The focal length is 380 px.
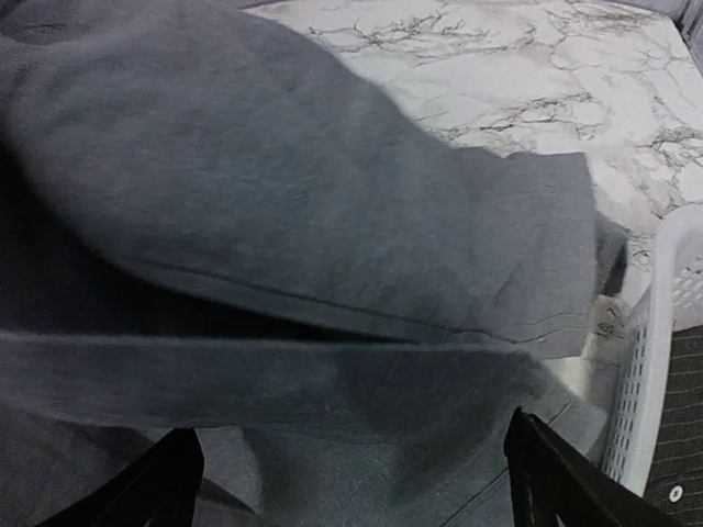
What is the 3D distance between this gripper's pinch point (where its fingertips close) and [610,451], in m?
0.21

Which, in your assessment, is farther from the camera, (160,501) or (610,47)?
(610,47)

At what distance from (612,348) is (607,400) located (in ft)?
0.12

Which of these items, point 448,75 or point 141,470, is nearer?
point 141,470

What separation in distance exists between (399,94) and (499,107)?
0.297 ft

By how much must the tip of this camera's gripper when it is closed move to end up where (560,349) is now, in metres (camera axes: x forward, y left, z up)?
(0.118, -0.139, -0.006)

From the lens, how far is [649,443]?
0.372 ft

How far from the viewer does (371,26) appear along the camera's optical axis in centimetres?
35.5

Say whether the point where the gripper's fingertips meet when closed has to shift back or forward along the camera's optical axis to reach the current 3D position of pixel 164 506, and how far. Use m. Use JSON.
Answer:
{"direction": "back", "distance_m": 0.018}

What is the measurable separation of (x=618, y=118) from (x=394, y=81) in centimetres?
21.6

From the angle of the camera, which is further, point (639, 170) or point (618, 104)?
point (618, 104)

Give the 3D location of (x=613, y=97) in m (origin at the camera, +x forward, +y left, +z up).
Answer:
(0.274, -0.258, 0.156)

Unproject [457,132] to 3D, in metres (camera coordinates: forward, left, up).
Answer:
(0.295, -0.096, 0.107)

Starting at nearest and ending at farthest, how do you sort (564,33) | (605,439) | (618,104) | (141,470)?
1. (141,470)
2. (605,439)
3. (618,104)
4. (564,33)

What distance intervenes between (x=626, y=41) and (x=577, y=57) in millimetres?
88

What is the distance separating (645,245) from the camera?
0.763ft

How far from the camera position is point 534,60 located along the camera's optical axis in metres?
0.30

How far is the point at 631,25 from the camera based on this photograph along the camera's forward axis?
293 mm

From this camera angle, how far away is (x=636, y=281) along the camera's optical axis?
0.745 feet

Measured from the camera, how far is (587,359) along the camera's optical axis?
8.73 inches

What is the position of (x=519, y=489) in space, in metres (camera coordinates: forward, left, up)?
(0.083, -0.048, -0.062)

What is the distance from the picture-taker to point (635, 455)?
0.377 ft

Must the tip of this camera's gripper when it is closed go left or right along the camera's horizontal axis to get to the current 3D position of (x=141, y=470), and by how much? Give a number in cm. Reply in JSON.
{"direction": "left", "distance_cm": 4.5}

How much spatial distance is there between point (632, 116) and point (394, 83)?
0.23m

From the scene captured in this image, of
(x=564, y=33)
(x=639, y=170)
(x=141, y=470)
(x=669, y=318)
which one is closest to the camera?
(x=141, y=470)

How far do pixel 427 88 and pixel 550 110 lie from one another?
0.375 ft

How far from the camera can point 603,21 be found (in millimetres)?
302
